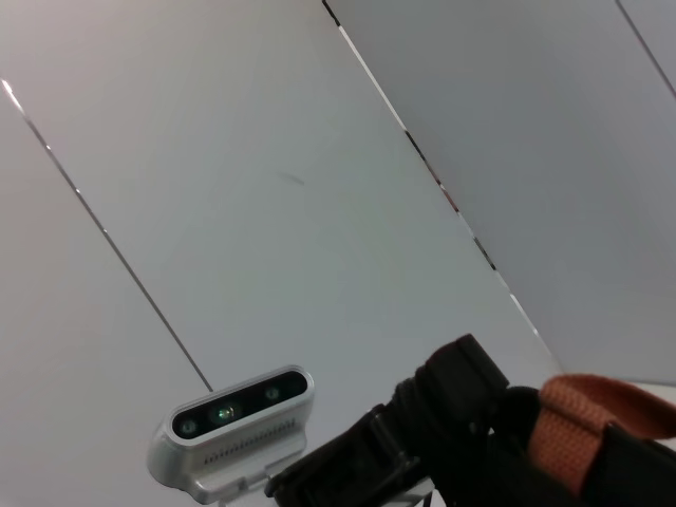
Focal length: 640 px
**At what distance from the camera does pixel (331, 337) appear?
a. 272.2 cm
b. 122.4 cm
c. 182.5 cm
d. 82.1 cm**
d

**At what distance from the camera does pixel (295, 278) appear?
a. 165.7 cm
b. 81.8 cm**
b

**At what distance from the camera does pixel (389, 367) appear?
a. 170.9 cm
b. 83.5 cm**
b

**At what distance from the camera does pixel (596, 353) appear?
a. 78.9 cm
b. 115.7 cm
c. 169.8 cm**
a

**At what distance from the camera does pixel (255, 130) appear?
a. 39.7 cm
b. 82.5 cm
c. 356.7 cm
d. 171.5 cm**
b

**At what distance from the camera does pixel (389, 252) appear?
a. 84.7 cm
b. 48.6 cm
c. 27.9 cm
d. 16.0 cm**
a

